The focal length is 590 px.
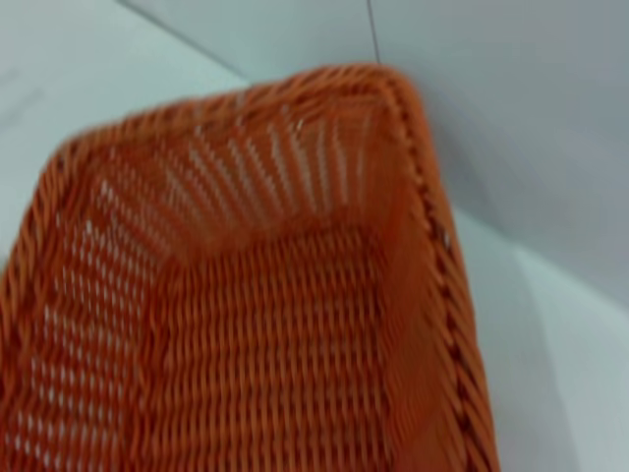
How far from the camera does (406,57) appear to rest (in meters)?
0.304

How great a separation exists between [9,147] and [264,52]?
0.230 metres

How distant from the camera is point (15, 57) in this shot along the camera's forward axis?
0.574 metres

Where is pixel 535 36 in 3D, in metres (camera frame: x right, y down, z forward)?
(0.083, -0.077, 0.232)

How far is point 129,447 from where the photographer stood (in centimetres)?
30.5

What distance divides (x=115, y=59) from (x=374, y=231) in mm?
321

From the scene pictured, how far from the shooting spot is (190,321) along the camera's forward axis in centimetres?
34.4

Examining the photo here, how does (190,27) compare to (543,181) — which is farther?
(190,27)

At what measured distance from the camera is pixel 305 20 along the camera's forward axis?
35.4cm

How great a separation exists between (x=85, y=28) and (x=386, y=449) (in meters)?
0.496

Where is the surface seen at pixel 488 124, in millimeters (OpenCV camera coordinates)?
(81, -54, 288)

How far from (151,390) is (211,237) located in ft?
0.326

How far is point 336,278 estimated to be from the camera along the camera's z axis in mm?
342

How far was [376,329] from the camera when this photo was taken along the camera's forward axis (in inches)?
12.47

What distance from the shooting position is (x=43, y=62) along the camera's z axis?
1.825 feet

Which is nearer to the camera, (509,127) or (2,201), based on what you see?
(509,127)
